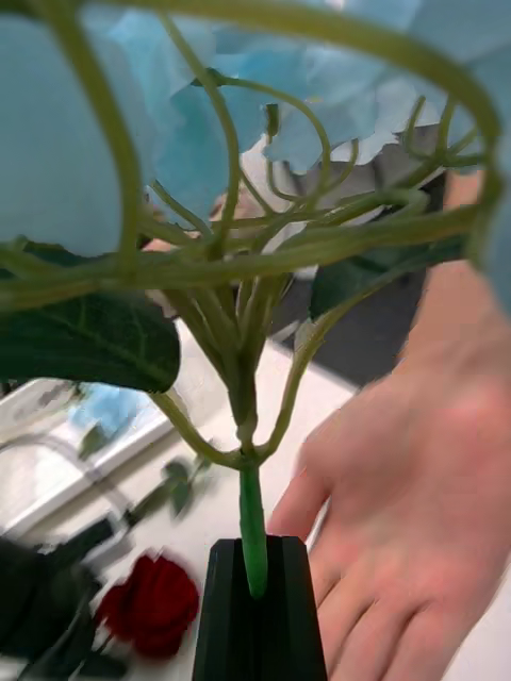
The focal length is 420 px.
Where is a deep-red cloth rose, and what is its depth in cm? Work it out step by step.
Location: (154, 609)
Endpoints: (121, 583), (185, 628)
Apparent span = sqrt((185 - 121)**2 + (628 - 583)**2) = 78 px
Physical span ~ 8.1 cm
Distance from the camera = focal length * physical span / apparent span = 420 * 8.1 / 78 = 43.6 cm
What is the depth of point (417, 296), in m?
1.984
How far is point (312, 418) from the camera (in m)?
0.567
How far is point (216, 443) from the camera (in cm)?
61.2
